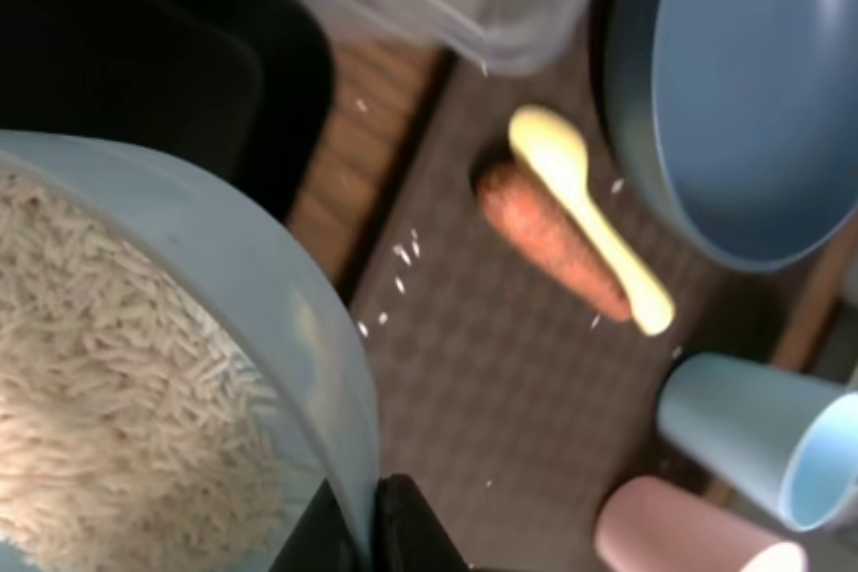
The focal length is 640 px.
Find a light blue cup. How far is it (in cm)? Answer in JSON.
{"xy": [774, 427], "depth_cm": 31.2}
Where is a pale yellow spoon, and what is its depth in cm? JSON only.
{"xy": [546, 140], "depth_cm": 28.2}
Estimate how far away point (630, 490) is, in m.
0.376
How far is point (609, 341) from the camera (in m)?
0.344
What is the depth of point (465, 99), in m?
0.263
